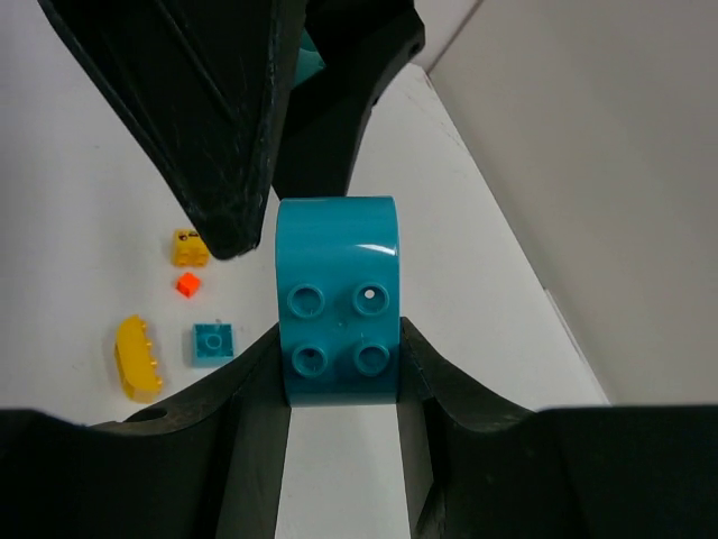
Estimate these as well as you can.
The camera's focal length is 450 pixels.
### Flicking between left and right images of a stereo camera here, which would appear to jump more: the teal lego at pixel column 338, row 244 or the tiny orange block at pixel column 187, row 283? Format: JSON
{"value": "the teal lego"}

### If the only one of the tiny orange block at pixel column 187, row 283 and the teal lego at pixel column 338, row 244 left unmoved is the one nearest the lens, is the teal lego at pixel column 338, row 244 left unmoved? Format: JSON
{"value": "yes"}

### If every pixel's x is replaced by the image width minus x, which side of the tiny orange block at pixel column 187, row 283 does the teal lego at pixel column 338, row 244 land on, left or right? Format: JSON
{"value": "left"}

